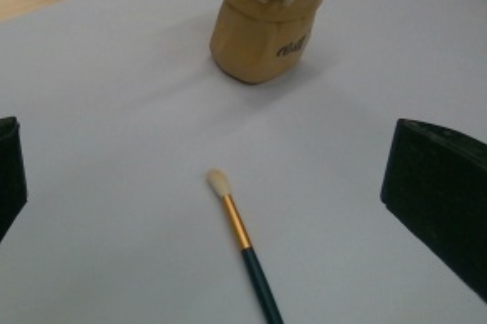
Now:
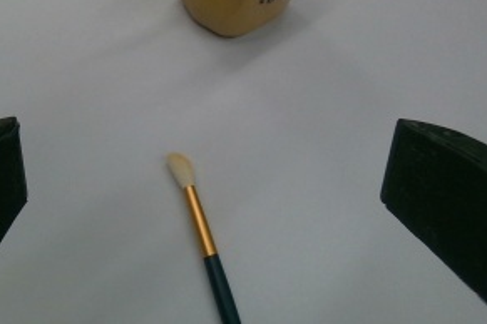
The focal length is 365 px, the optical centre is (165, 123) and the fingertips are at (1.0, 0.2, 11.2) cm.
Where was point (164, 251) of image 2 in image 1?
[207, 247]
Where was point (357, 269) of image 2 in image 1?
[374, 267]
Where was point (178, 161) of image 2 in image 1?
[216, 176]
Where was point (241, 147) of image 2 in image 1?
[268, 167]
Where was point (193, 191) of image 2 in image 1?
[229, 199]
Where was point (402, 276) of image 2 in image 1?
[414, 274]
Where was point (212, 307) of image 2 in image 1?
[251, 292]
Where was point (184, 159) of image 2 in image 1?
[221, 174]
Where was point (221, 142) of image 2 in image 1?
[251, 163]
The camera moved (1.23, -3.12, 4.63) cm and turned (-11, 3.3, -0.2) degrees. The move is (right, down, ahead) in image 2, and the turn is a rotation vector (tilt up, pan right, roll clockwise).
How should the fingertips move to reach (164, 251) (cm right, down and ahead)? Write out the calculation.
In image 1: (207, 247)
Lens distortion: small
Corrected for the turn = (207, 247) rotated by (11, -3.3, 0.2) degrees = (184, 172)
Shift in y = 172 − 251 = -79 px
Pixels from centre = 172 − 123 = 49 px
Depth = (focal length × move down − pixels from centre × move ahead) / shift = (365 × (-3.12) − 49 × 4.63) / (-79) = (-1138.8 − 226.87) / (-79) = -1365.67 / (-79) = 17.3 cm
Right of the camera = (x − centre x) × depth / focal length = (164 − 165) × 17.3 / 365 = 0.0 cm
Down from the camera = (y − centre y) × depth / focal length = (251 − 123) × 17.3 / 365 = 6.1 cm
Offset = (right, down, depth) − fingertips = (0.0, 6.1, 17.3) − (1.0, 0.2, 11.2) = (-1.0, 5.9, 6.1) cm
Between the fingers? no
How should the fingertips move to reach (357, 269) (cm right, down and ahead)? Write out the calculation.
In image 1: (374, 267)
Lens distortion: small
Corrected for the turn = (374, 267) rotated by (11, -3.3, 0.2) degrees = (336, 189)
Shift in y = 189 − 269 = -80 px
Pixels from centre = 189 − 123 = 66 px
Depth = (focal length × move down − pixels from centre × move ahead) / shift = (365 × (-3.12) − 66 × 4.63) / (-80) = (-1138.8 − 305.58) / (-80) = -1444.38 / (-80) = 18.1 cm
Right of the camera = (x − centre x) × depth / focal length = (357 − 165) × 18.1 / 365 = 9.5 cm
Down from the camera = (y − centre y) × depth / focal length = (269 − 123) × 18.1 / 365 = 7.2 cm
Offset = (right, down, depth) − fingertips = (9.5, 7.2, 18.1) − (1.0, 0.2, 11.2) = (8.5, 7.0, 6.9) cm
Between the fingers? no
